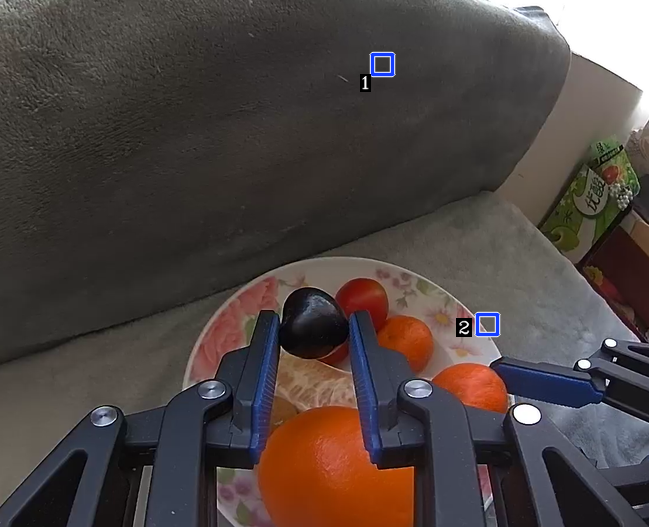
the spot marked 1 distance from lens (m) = 0.161
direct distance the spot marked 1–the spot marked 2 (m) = 0.195
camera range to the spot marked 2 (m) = 0.249
